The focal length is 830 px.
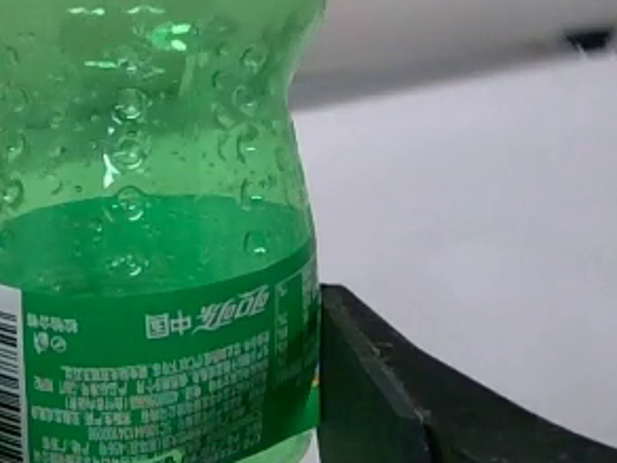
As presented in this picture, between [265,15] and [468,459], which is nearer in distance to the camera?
[468,459]

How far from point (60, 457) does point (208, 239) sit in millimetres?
36

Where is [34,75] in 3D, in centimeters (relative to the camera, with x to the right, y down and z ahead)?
(-3.8, -2.2, 11.2)

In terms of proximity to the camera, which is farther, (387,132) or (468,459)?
(387,132)

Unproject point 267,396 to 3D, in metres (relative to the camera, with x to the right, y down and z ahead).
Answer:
(-0.006, 0.024, 0.123)

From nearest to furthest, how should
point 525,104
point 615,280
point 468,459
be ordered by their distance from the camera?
point 468,459, point 615,280, point 525,104

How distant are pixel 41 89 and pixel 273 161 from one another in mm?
36

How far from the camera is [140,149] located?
0.11 meters

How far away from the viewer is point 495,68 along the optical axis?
816 millimetres

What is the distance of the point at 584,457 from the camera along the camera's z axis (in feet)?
0.25

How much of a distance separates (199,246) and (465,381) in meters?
0.04

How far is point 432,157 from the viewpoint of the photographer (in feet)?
2.41

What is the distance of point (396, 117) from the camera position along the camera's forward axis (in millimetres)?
754

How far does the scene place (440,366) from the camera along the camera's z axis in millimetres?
104

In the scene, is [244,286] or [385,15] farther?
[385,15]

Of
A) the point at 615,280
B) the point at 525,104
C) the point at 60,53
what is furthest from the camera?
the point at 525,104

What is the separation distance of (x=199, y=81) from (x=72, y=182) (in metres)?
0.02

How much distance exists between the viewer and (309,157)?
70.9 centimetres

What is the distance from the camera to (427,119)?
2.491 feet

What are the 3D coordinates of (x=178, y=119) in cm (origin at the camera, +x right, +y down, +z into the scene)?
(-1.8, -1.6, 11.5)

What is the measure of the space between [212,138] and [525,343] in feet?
1.83

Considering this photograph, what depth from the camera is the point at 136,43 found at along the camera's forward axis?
0.11m

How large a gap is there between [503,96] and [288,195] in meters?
0.70
